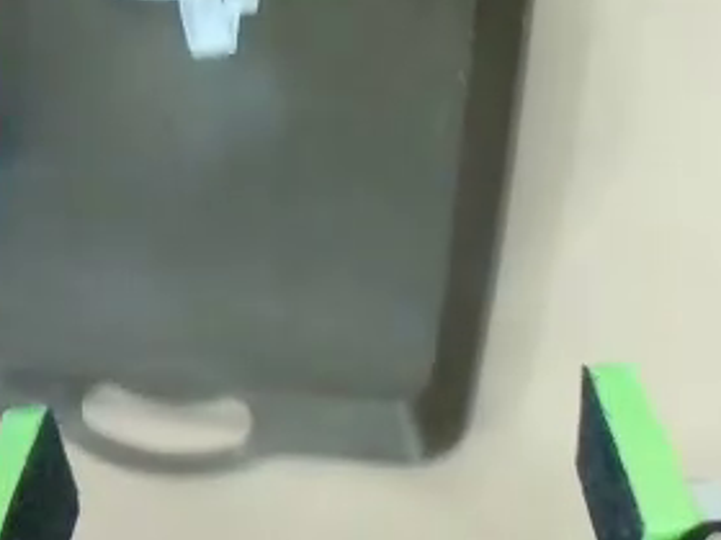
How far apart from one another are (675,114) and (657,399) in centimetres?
14.8

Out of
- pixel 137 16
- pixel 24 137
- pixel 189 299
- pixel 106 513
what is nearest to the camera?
pixel 137 16

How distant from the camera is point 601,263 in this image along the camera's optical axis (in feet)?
1.371

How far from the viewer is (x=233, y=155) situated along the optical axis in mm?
395

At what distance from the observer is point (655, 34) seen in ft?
1.209

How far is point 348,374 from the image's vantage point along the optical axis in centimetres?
44.5

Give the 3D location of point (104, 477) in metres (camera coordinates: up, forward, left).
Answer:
(-0.115, 0.489, 0.136)

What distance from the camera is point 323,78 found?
1.238 ft

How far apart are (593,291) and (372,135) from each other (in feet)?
0.419

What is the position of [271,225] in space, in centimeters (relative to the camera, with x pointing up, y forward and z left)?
(2.0, 40.9, 3.9)

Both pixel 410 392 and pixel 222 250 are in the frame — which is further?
pixel 410 392

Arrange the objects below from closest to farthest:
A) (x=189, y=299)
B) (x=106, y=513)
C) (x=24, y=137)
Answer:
(x=24, y=137) < (x=189, y=299) < (x=106, y=513)

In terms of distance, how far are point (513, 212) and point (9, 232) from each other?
23.2 centimetres

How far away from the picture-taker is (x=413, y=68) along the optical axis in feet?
1.228

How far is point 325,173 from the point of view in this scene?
0.397 m

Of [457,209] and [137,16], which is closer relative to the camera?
[137,16]

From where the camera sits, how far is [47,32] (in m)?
0.371

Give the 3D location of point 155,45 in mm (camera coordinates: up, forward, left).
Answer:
(93, 373, 84)

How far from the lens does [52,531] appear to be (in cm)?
13.6

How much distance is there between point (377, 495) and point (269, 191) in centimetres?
18.0

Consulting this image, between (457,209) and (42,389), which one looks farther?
(42,389)

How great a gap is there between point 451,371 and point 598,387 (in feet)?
0.941
